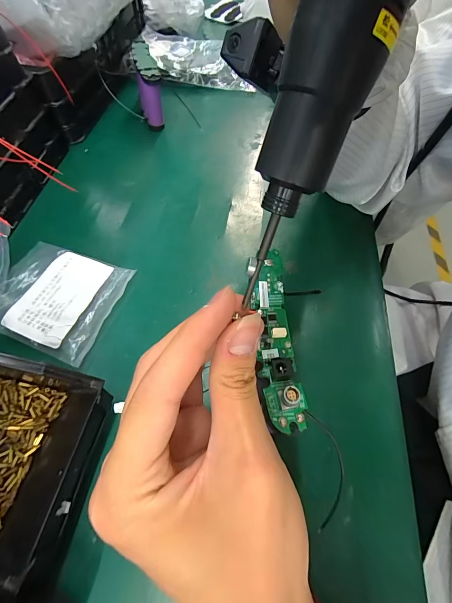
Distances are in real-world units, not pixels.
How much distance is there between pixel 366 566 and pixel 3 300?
343mm

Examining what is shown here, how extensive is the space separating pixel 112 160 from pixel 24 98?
116 millimetres

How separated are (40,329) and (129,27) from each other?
0.561 metres

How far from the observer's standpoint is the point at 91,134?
1.378 ft

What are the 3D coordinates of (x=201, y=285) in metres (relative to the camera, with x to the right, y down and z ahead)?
(-0.025, -0.019, 0.311)

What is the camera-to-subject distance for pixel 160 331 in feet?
0.947

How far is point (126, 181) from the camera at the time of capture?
1.280 feet

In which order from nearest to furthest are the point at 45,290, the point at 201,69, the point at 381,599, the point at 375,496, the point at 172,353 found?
1. the point at 172,353
2. the point at 381,599
3. the point at 375,496
4. the point at 45,290
5. the point at 201,69

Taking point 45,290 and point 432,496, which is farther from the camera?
point 432,496

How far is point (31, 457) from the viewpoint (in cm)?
23.9

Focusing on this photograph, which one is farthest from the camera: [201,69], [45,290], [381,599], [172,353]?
[201,69]

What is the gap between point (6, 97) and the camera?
30.1 cm

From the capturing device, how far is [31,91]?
0.346 m

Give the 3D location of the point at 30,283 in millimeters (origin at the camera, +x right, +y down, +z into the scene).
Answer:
(-186, -20, 298)

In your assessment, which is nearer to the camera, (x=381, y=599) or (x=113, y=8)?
(x=381, y=599)

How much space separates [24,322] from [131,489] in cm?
22.6

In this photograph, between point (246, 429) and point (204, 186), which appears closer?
point (246, 429)

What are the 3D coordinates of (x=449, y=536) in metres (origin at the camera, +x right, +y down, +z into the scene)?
(0.238, 0.245, 0.366)

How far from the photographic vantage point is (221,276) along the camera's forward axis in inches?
12.46

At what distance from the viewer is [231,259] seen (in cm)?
32.6

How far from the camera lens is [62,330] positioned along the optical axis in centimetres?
28.2

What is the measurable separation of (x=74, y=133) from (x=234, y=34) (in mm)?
328

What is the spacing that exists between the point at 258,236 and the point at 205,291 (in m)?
0.088
